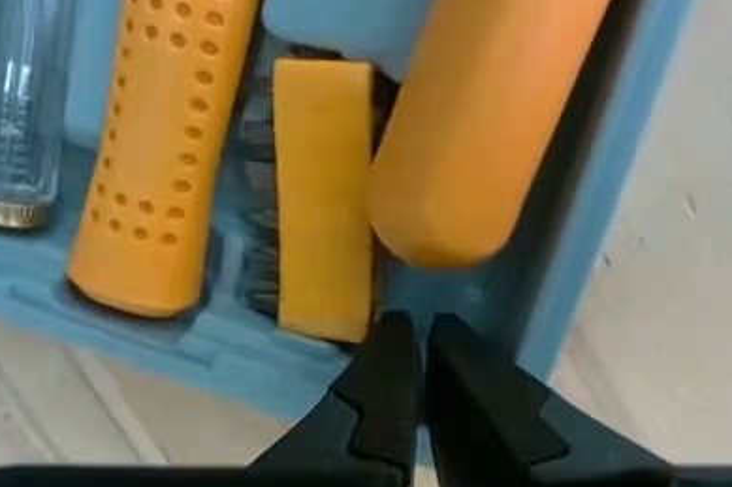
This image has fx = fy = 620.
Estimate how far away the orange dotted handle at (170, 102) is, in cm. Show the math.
Physical size ≈ 2.1 cm
Endpoints: (109, 89), (230, 115)
Size in pixels = √((230 − 109)² + (115 − 89)²) = 124 px
Distance = focal length × physical size ÷ size in pixels = 620 × 2.1 ÷ 124 = 10.5 cm
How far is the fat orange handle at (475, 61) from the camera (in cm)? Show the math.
Physical size ≈ 2.3 cm
Endpoints: (418, 37), (567, 101)
Size in pixels = √((567 − 418)² + (101 − 37)²) = 162 px
Distance = focal length × physical size ÷ size in pixels = 620 × 2.3 ÷ 162 = 8.8 cm
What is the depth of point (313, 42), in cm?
9.9
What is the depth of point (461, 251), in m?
0.090
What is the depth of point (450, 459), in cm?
8.4
